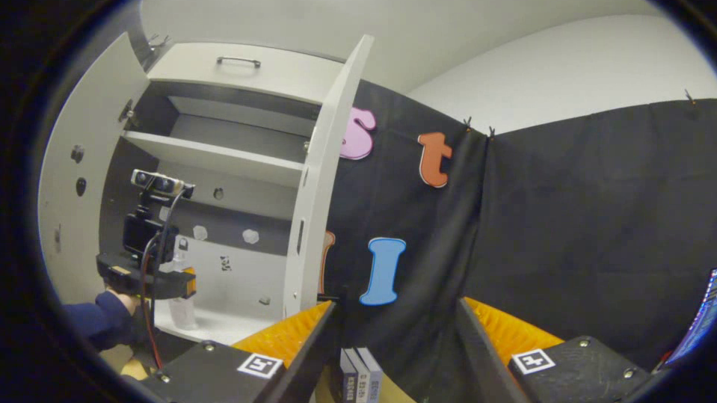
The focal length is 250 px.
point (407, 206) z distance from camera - 91.0 centimeters
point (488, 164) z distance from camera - 98.3 centimeters
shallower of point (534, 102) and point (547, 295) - Point (547, 295)
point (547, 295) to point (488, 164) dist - 71.0 centimeters
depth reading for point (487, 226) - 89.1 centimeters
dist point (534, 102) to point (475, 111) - 39.3 centimeters
